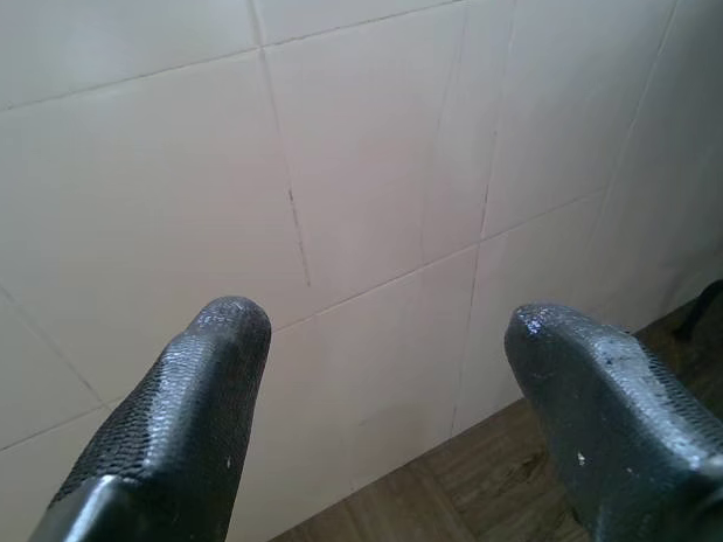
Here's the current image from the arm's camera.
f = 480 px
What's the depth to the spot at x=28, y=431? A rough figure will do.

0.40 metres

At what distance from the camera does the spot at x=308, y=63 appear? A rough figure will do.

0.31 metres

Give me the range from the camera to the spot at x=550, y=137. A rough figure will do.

0.47 metres

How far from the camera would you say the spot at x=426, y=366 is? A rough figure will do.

0.66 metres

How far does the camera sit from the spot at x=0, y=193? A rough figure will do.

0.27 metres

